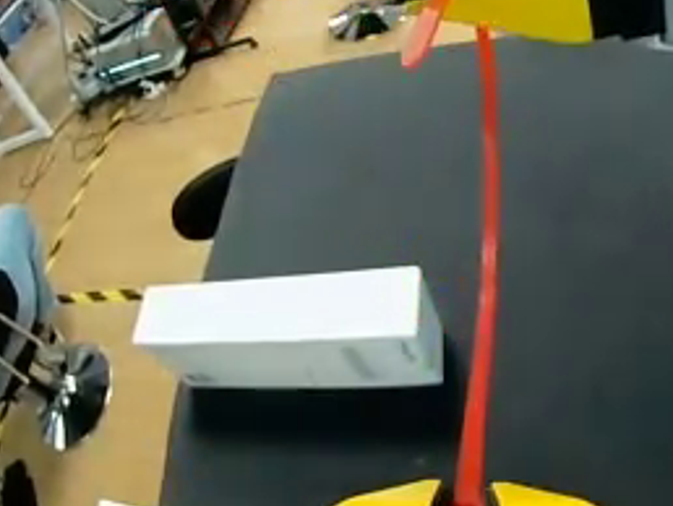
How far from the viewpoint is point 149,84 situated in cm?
262.2

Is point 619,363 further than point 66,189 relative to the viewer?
No

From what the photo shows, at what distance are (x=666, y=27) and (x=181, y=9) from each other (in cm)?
290.1

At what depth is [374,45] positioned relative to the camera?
232.5 centimetres

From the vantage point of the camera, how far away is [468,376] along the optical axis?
0.493m

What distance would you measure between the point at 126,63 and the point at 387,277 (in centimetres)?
257.7

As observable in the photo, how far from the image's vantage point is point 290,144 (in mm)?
767

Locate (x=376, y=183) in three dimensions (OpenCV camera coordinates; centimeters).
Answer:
(4.8, -8.4, 66.9)

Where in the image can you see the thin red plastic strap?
(489, 256)

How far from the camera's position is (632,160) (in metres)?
0.568

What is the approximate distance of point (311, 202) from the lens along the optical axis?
688 millimetres

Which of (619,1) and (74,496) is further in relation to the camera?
(74,496)

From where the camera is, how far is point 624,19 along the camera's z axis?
0.121m

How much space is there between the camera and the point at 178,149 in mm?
2287

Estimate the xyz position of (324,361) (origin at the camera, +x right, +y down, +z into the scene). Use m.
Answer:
(-0.012, 0.093, 0.475)

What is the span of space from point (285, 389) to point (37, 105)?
348.3 centimetres

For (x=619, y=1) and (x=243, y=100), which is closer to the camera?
(x=619, y=1)

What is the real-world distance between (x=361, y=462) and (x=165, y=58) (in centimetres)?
250.1
